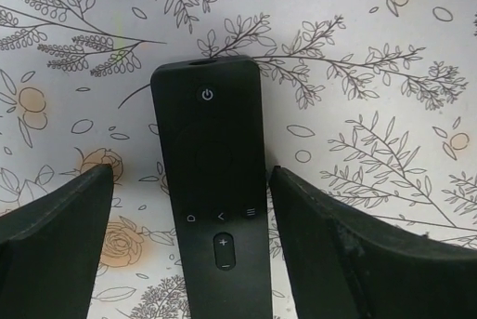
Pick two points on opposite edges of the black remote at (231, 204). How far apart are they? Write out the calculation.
Physical size ≈ 3.7 cm
Endpoints: (173, 209), (266, 202)
Apparent size = √((266 − 173)² + (209 − 202)²) = 93 px
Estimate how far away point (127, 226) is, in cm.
16.3
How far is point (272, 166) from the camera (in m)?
0.15
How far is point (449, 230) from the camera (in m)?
0.16
